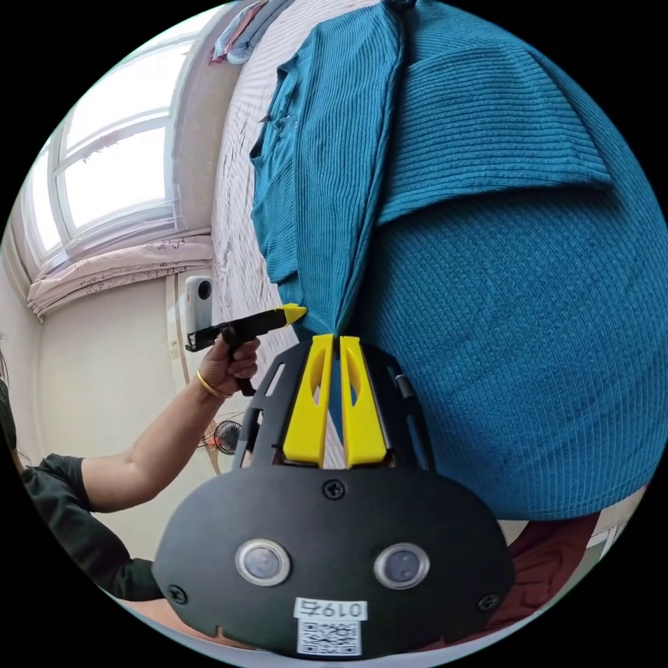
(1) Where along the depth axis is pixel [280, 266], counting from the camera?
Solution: Close to 38.3cm.
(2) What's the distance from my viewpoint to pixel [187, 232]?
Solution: It's roughly 166.7cm from the lens.
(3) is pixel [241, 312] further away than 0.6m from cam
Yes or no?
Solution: yes
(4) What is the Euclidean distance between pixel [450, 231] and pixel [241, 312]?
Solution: It's about 109.9cm.
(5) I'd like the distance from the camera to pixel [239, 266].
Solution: The depth is 85.9cm.
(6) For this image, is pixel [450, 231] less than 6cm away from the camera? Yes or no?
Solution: no
